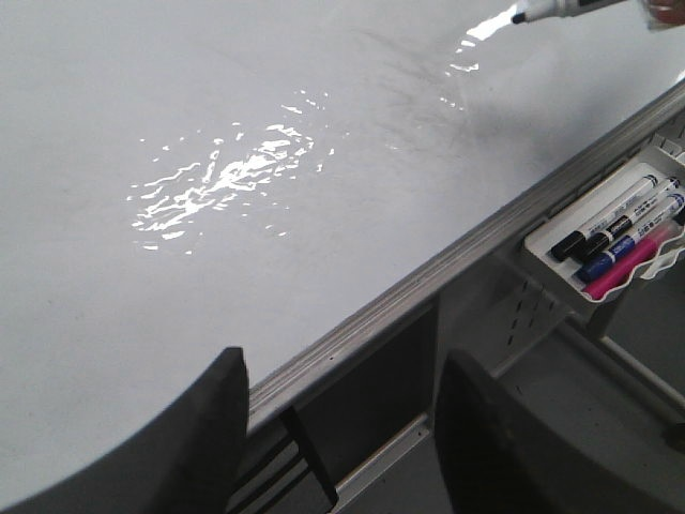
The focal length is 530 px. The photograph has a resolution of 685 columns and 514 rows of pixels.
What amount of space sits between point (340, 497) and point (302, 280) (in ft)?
1.437

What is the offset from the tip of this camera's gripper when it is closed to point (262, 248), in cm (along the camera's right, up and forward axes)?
(-4.2, 2.6, 16.1)

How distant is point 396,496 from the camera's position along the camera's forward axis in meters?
1.019

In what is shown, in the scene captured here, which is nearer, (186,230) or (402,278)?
(186,230)

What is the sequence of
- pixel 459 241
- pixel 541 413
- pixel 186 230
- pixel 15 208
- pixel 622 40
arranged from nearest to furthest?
1. pixel 15 208
2. pixel 186 230
3. pixel 459 241
4. pixel 622 40
5. pixel 541 413

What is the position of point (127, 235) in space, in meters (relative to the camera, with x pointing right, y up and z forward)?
(-0.101, 0.000, 0.249)

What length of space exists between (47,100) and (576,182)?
0.310 m

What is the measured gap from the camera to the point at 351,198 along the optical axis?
296 millimetres

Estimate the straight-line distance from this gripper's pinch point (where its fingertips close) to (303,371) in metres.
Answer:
0.178

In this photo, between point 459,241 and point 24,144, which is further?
point 459,241

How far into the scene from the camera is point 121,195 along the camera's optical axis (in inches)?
9.69

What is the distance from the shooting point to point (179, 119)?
0.254m

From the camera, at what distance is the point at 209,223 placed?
0.868 feet

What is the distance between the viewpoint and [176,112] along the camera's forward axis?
0.253m

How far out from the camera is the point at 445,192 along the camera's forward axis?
32.0 cm

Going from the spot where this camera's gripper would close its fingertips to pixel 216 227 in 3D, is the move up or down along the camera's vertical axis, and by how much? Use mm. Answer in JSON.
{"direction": "up", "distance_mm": 37}

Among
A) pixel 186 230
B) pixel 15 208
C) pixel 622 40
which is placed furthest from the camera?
pixel 622 40

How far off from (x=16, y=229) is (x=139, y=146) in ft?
0.206

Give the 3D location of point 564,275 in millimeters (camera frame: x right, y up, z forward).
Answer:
(204, -37, 490)

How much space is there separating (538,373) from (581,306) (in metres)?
0.753

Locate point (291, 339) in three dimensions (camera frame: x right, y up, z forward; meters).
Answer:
(-0.028, -0.057, 0.287)

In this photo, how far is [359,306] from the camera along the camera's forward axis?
30.3 centimetres

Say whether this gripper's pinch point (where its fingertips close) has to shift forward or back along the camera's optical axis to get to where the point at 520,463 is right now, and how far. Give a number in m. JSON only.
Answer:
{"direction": "back", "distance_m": 0.044}

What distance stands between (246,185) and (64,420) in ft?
0.449

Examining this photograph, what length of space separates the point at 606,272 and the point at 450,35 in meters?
0.284

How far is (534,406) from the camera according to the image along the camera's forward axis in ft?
3.633

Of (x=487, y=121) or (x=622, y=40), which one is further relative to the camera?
(x=622, y=40)
